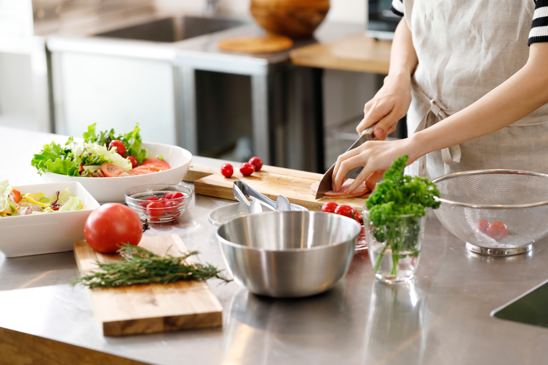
Input: what is distance of the spot at column 114, row 185 to the camera
[metres]
Output: The z-distance from the camera to the spot at column 114, row 185 is 1.56 meters.
Input: Which is further off, the parsley bunch at column 399, row 210 or the white serving bowl at column 127, row 183?
Output: Between the parsley bunch at column 399, row 210 and the white serving bowl at column 127, row 183, the object deeper in the scene is the white serving bowl.
Input: Tell me the distance from the viewpoint to the rosemary sprig at column 147, row 270. [metres]
Output: Looking through the camera, the rosemary sprig at column 147, row 270 is about 1.22 meters away.
Input: From the rosemary sprig at column 147, row 270, how far is the white serving bowl at column 127, row 183? [metres]
Output: Taking depth into account, the rosemary sprig at column 147, row 270 and the white serving bowl at column 127, row 183 are 0.36 meters apart.
